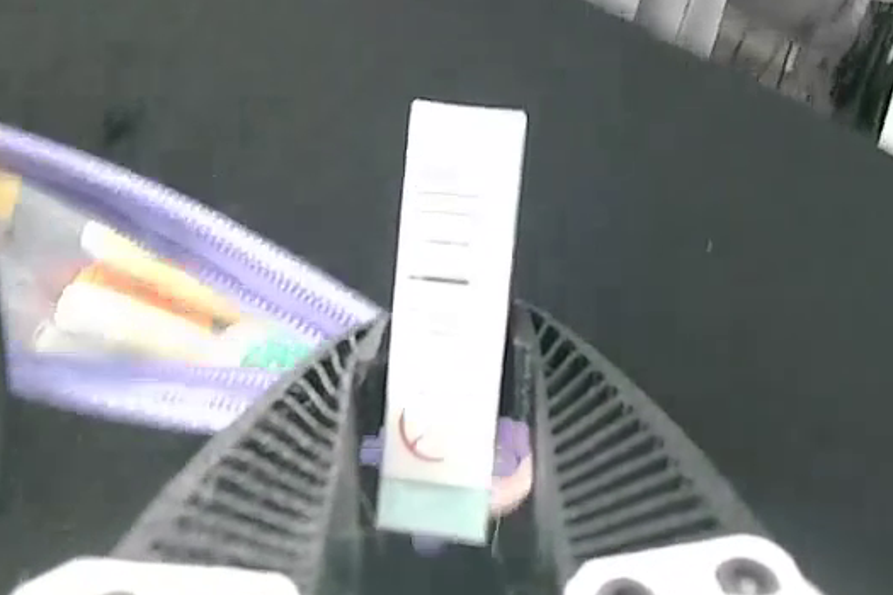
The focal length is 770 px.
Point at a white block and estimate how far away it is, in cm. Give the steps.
Location: (458, 233)
Endpoints: (434, 536), (467, 106)
Apparent size = √((467 - 434)² + (536 - 106)²) = 431 px
True size ≈ 6.9 cm
Depth = focal length · true size / apparent size = 770 · 6.9 / 431 = 12.3 cm
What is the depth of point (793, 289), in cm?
37.6
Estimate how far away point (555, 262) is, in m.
0.36
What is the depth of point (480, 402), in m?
0.12
